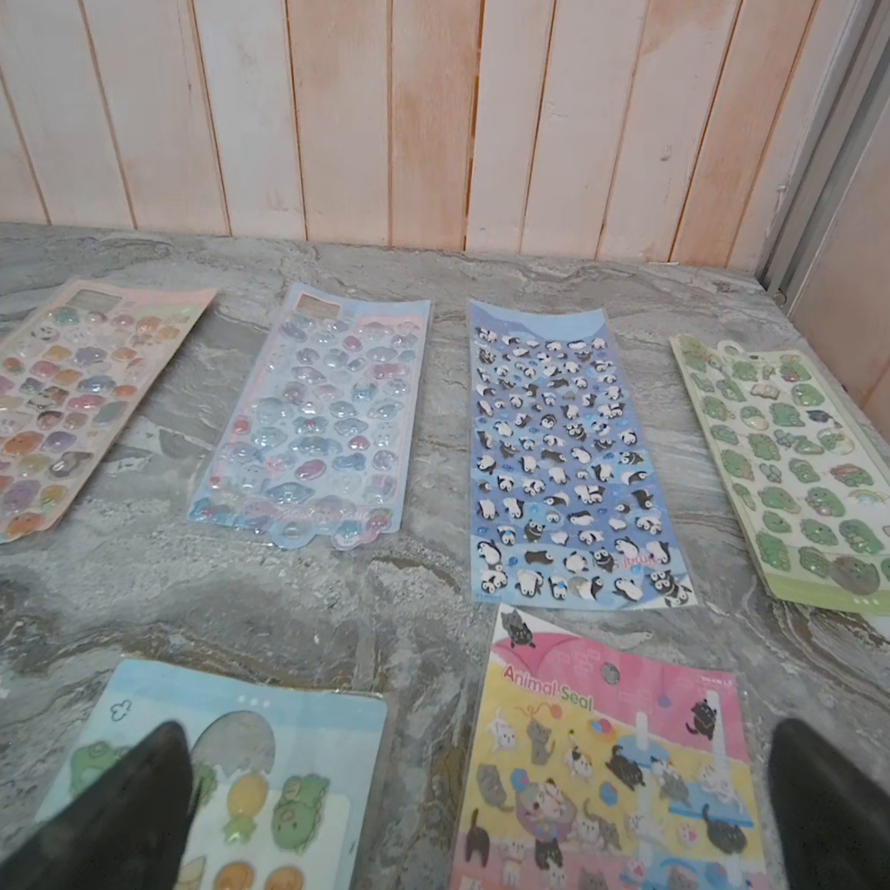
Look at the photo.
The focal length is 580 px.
1. remaining TCP advance to the pink cat sheet located at (614, 812)?
approximately 56 millimeters
2. Up or down from the gripper's aim in the wrist cam: how far to the pink cat sheet located at (614, 812)?
down by 104 millimeters
3. What's the planar correction from the current tool axis to the pale blue frog sheet located at (245, 821)?
left by 76 millimeters, down by 97 millimeters
4. Does reaching the pink cat sheet located at (614, 812) mean moving the hand left or right?
right
5. Would the pale blue frog sheet located at (245, 821) remain out ahead of the end effector after it moves 30 millimeters forward? Answer yes or no.
yes
